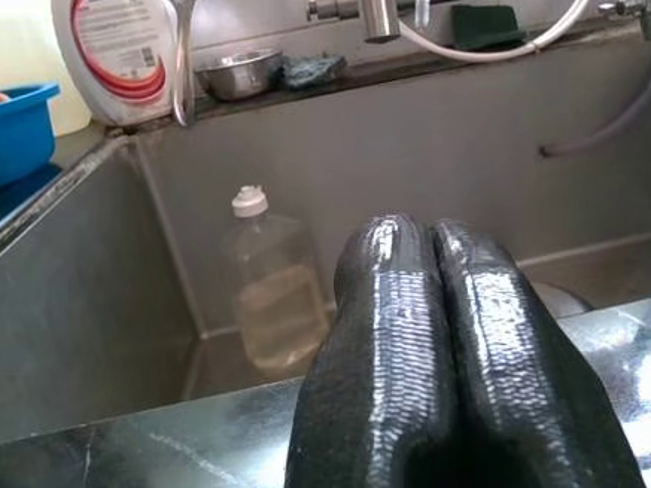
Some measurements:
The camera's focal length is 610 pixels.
Of the surface at (x=2, y=466) and the surface at (x=30, y=286), the camera is closer to the surface at (x=2, y=466).
The surface at (x=2, y=466) and the surface at (x=604, y=322) are 14.8 cm apart.
Of the pair the surface at (x=644, y=271) and the surface at (x=471, y=397), the one farther out is the surface at (x=644, y=271).
